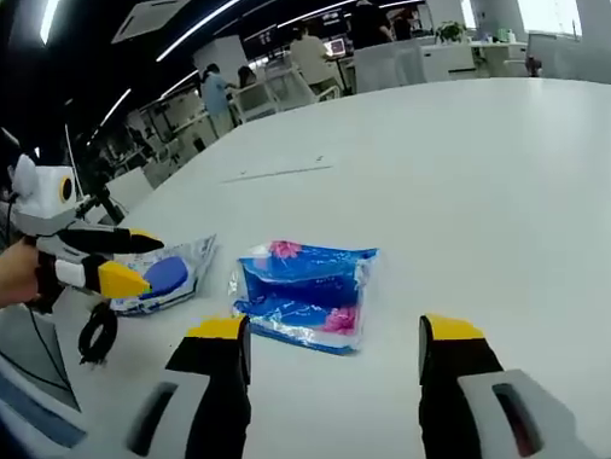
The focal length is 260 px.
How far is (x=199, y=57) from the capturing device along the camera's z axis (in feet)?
15.041

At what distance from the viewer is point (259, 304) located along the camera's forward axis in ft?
0.805

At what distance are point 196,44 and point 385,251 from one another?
6.533m

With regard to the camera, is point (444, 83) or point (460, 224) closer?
point (460, 224)

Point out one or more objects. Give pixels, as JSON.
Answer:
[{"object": "clear bag", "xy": [178, 267]}]

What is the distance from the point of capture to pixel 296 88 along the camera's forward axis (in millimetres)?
2089

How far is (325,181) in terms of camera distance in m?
0.406

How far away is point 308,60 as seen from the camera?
247.2cm

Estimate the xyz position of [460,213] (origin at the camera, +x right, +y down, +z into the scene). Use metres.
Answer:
(0.170, -0.015, 0.244)

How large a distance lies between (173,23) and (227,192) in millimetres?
4457

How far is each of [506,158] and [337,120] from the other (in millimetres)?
491

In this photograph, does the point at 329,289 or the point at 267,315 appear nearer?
the point at 329,289

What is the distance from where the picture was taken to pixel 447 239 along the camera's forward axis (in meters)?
0.226

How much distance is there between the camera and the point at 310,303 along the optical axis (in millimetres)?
227

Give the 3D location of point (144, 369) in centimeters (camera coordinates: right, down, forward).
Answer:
(-19.5, 17.1, 22.5)

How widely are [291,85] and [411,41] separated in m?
1.299

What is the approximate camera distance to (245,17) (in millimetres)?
4284

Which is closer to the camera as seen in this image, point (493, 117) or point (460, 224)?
point (460, 224)
